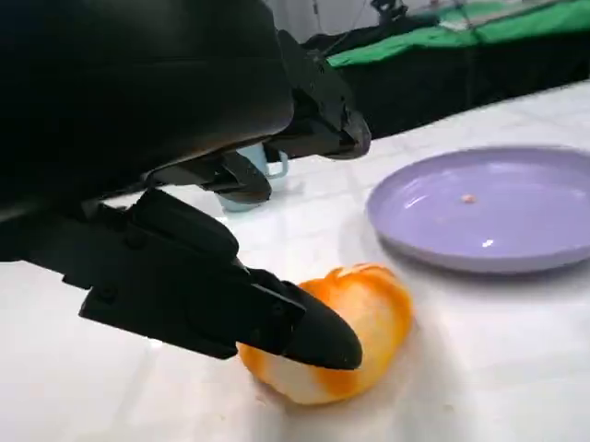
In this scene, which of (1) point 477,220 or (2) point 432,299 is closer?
(2) point 432,299

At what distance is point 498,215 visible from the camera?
299mm

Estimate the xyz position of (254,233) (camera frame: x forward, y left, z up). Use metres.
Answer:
(0.384, 0.047, -0.012)

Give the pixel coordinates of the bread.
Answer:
(369, 308)

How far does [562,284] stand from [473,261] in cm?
5.8

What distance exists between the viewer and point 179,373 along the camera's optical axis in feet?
0.765

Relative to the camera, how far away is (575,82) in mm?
801

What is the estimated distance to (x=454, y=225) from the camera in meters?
0.304

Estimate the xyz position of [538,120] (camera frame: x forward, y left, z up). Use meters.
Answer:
(0.479, -0.319, 0.137)

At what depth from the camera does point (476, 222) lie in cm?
30.0

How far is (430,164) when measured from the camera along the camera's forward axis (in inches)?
15.19

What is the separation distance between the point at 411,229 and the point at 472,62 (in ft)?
2.159

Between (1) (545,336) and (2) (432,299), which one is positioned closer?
(1) (545,336)

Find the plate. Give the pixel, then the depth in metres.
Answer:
(536,216), 0.283 metres

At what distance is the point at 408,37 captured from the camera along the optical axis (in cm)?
83.4

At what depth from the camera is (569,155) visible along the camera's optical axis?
31.3cm

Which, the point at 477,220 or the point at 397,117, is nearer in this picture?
the point at 477,220

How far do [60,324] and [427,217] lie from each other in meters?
0.338

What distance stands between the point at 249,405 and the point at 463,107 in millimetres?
827
